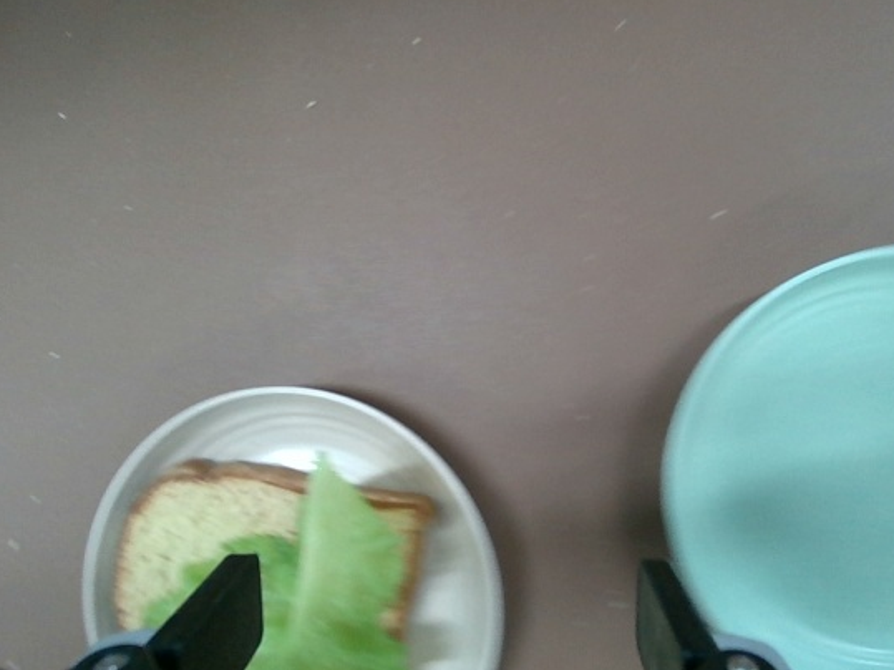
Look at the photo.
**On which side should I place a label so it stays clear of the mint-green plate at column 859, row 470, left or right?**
left

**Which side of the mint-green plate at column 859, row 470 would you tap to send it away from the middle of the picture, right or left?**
left

